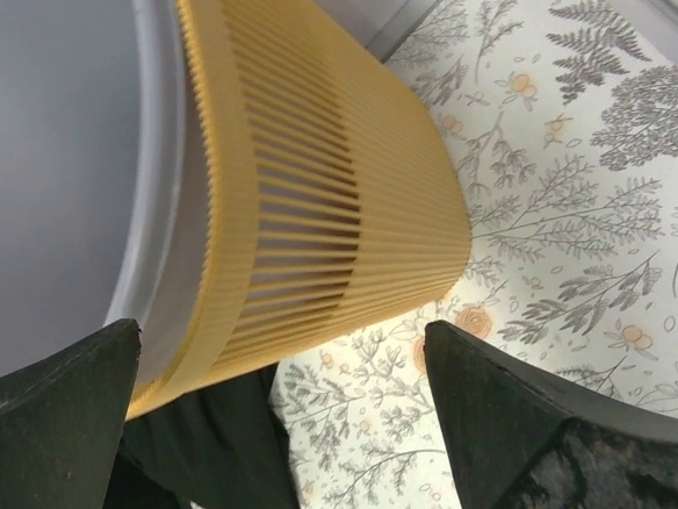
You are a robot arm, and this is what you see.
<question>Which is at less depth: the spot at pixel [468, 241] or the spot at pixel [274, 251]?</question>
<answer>the spot at pixel [274, 251]</answer>
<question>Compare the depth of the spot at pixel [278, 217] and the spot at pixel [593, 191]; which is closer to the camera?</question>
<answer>the spot at pixel [278, 217]</answer>
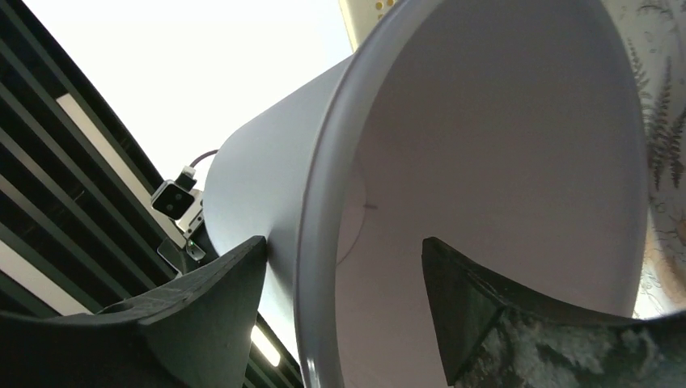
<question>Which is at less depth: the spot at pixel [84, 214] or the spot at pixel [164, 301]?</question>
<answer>the spot at pixel [164, 301]</answer>
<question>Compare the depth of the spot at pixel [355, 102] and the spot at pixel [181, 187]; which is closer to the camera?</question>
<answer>the spot at pixel [355, 102]</answer>
